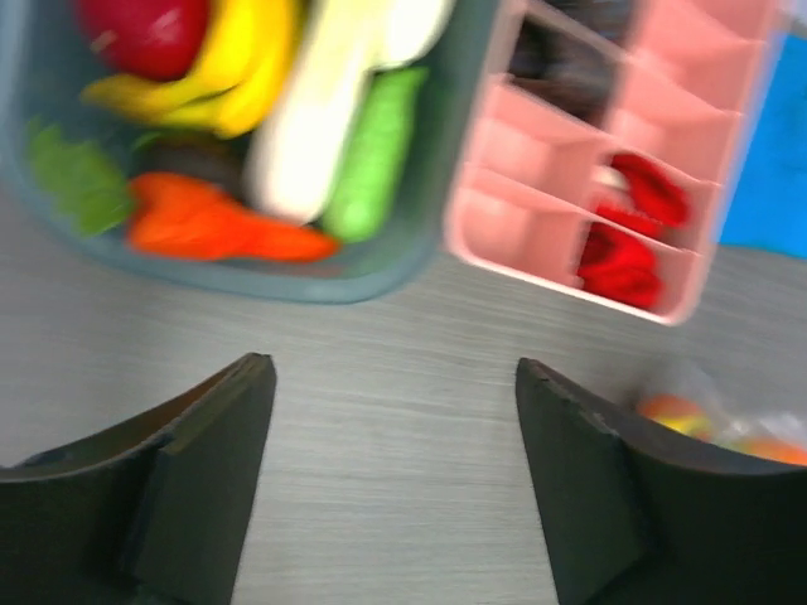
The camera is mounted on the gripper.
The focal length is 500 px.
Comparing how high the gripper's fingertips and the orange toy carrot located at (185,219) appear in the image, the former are lower.
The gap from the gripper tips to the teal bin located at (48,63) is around 255 millimeters.
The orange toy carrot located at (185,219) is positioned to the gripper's left.
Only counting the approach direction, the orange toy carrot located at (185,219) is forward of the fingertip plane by 110 millimeters.
